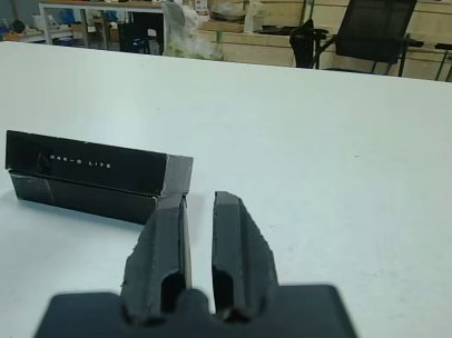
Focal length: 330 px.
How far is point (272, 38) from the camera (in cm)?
248.9
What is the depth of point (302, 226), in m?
0.22
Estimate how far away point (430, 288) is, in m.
0.18
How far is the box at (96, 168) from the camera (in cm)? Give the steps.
Actual size ≈ 4.6 cm
Edge pixels: (90, 212), (100, 145)
Size in the image = √((100 - 90)² + (212 - 145)²) = 68 px
Depth = focal length × actual size / size in the image = 330 × 4.6 / 68 = 22.3 cm
